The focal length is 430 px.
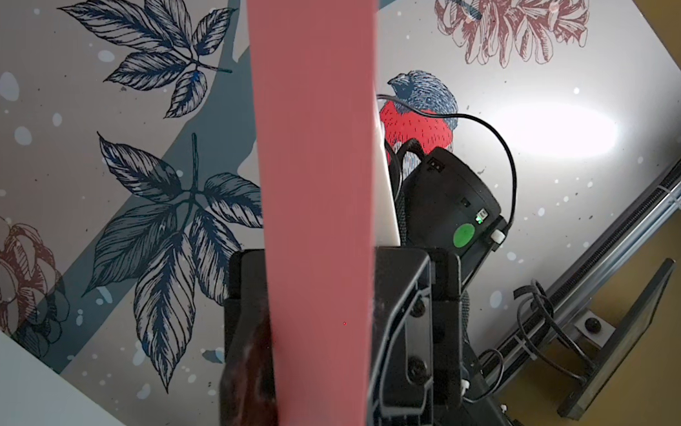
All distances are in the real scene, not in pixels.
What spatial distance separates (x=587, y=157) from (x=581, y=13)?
0.199 m

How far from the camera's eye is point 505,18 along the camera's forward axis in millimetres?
628

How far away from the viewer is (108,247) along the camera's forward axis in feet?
2.114

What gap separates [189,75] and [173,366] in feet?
1.363

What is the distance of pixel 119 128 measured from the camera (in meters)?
0.615

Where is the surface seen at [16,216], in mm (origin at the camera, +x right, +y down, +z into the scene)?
(-459, 6, 626)

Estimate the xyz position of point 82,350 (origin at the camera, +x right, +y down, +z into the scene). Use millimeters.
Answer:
(-393, 197, 669)

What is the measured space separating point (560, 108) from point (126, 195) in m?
0.653

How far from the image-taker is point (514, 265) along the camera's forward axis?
698 mm

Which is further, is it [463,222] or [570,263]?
[570,263]

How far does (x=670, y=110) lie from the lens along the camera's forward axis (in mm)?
668

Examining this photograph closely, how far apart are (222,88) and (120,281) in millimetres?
307

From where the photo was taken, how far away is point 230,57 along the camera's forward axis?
60.9cm

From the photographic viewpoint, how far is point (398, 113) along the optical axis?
0.643 m

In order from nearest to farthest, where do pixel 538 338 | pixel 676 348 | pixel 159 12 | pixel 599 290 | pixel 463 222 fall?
1. pixel 463 222
2. pixel 159 12
3. pixel 538 338
4. pixel 599 290
5. pixel 676 348

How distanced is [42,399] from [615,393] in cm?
95.1

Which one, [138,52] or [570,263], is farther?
[570,263]

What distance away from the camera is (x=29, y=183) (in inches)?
24.38

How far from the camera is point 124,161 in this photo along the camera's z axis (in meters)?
0.624

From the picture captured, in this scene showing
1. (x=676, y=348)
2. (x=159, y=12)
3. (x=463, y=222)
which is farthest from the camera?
(x=676, y=348)

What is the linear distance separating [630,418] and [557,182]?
49.9 centimetres

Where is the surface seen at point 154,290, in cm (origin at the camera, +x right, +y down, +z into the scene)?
(-28.0, 11.0, 66.1)

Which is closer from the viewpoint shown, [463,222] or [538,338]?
[463,222]
